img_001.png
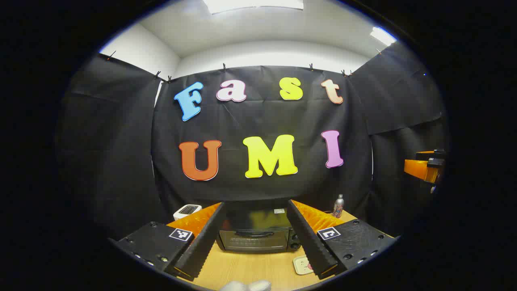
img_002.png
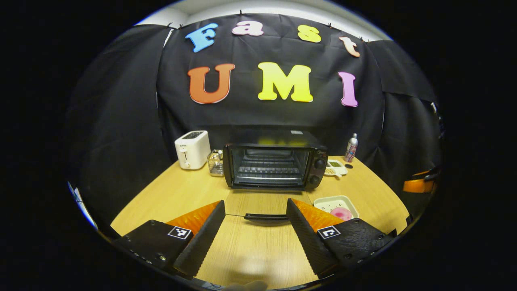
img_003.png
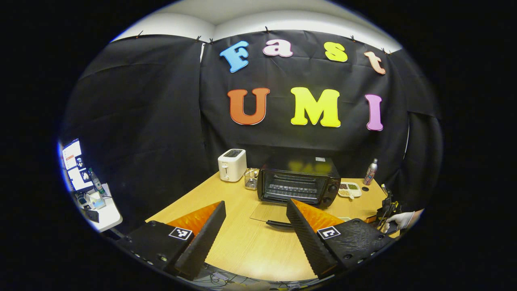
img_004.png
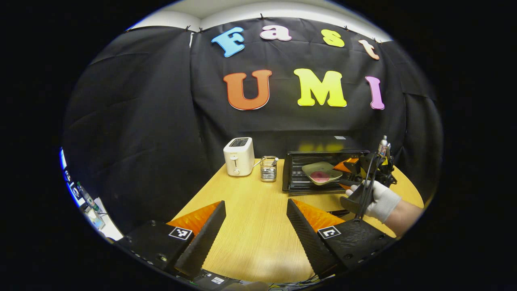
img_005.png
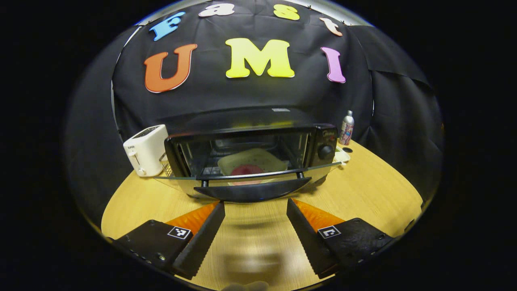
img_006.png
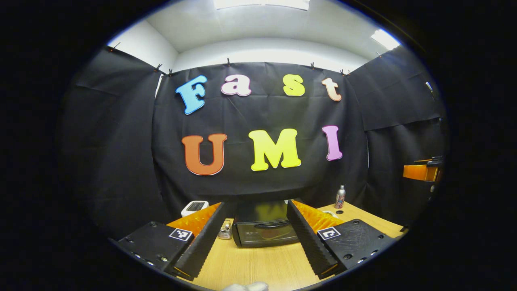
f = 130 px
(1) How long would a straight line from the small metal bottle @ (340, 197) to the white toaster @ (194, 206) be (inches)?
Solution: 32.5
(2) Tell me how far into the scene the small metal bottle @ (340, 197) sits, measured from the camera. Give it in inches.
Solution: 23.6
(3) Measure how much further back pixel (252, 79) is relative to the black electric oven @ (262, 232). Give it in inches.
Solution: 18.0
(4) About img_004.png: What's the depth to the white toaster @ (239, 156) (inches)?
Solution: 22.3
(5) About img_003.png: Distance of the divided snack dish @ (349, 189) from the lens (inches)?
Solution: 20.2
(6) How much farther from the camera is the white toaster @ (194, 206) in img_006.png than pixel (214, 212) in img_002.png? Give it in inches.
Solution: 17.7
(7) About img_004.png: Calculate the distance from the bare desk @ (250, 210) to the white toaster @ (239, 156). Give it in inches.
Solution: 10.6
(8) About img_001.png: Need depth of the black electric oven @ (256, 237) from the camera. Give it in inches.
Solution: 13.0
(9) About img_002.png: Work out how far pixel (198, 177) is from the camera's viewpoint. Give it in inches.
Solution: 19.2
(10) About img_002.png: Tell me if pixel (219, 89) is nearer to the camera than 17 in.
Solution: No
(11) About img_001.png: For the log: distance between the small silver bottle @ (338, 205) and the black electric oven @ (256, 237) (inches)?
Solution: 19.2
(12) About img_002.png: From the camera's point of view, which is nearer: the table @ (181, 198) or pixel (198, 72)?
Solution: table @ (181, 198)
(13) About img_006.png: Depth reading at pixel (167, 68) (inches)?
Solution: 30.4
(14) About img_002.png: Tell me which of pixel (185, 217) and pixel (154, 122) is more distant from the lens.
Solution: pixel (154, 122)
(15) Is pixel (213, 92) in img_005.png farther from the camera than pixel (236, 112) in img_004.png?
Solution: No
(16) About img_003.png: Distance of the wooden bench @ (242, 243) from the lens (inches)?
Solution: 12.3
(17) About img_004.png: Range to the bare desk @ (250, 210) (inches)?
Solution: 15.4
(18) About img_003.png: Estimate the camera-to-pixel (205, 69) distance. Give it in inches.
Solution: 29.8
